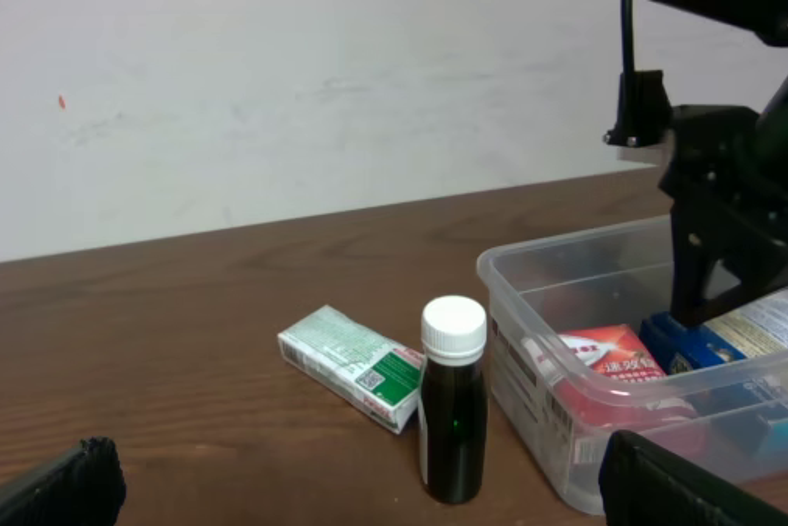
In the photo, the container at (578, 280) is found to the right of the gripper.
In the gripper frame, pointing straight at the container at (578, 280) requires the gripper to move down.
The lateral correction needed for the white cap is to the right.
